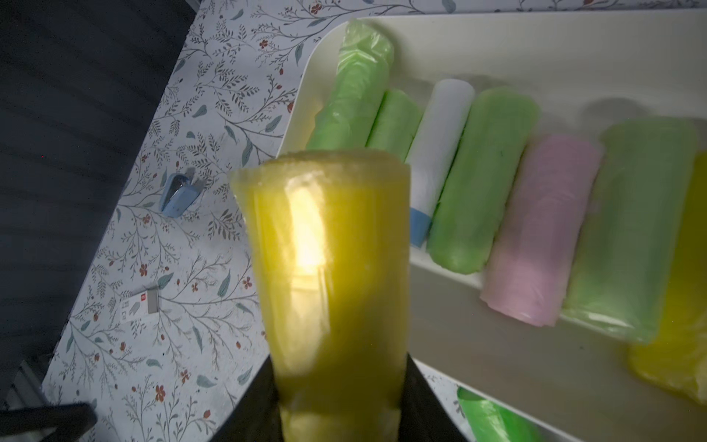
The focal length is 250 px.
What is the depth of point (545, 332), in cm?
20.3
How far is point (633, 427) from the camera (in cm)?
17.3
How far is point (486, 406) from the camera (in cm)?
17.7
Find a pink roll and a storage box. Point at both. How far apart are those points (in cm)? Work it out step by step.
Pink roll: at (528, 266), depth: about 18.1 cm
Storage box: at (605, 68), depth: about 19.3 cm
Difference in the image plane: about 15.8 cm
Depth difference = 19.3 - 18.1 = 1.2 cm
Straight-line distance = sqrt(difference in the image plane^2 + depth difference^2) = sqrt(15.8^2 + 1.2^2) = 15.8 cm
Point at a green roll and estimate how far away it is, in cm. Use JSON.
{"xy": [504, 114], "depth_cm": 19.6}
